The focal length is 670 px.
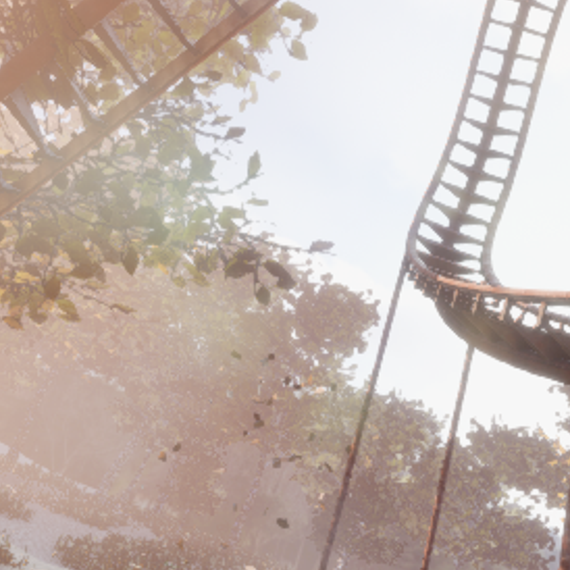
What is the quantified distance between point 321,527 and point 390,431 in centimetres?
2220

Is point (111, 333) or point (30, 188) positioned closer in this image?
point (30, 188)

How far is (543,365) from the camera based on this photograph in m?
10.1

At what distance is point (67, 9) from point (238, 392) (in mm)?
57167

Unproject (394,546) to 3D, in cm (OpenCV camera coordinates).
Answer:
(880, 1951, 5270)

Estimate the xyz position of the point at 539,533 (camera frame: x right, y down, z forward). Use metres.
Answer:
(25.17, 23.86, 64.75)

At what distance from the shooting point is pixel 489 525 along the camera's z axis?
64212 millimetres

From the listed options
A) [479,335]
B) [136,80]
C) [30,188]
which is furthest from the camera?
[479,335]

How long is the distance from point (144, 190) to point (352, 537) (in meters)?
42.6

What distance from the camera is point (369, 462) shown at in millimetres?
76981

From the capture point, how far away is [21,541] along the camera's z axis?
1780 inches

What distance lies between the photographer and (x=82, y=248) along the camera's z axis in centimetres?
1388

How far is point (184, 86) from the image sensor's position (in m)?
11.0

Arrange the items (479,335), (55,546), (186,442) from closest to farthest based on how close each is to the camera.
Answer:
(479,335)
(55,546)
(186,442)

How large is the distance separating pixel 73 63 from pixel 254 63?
6505 millimetres

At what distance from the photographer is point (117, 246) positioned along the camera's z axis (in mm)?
17972

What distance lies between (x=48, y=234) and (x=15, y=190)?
2693mm

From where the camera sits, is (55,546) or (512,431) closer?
(55,546)

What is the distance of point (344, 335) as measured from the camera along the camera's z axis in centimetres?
6824

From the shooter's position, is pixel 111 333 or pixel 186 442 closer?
pixel 111 333

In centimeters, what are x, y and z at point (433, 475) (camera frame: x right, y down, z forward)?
(1557, 1889, 6855)

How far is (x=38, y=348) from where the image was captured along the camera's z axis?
83.2 meters

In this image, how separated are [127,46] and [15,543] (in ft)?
122
